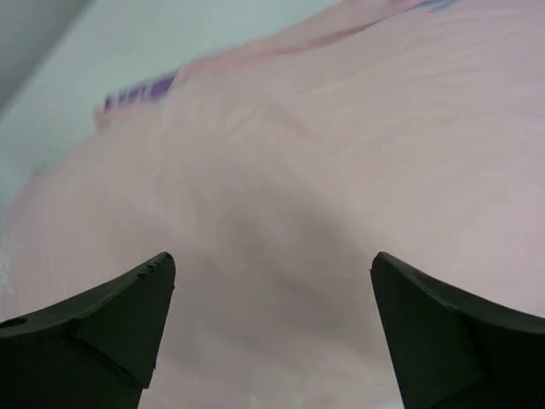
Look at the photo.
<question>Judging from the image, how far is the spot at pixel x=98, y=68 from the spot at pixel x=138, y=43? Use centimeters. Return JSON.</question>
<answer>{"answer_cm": 7.1}</answer>
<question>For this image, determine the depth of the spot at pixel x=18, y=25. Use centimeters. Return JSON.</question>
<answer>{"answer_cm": 51.7}</answer>
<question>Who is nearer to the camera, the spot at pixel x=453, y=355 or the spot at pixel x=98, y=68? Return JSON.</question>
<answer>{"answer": "spot at pixel x=453, y=355"}</answer>
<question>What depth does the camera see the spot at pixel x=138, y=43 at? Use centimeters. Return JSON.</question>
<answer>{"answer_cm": 48.4}</answer>
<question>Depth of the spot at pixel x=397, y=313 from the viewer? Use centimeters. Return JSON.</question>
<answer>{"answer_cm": 11.8}</answer>
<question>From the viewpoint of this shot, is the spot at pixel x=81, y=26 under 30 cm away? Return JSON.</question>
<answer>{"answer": false}</answer>
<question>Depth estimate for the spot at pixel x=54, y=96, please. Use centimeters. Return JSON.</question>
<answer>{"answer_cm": 49.5}</answer>
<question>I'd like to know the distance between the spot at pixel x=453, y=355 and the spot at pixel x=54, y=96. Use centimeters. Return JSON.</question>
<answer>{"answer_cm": 59.4}</answer>
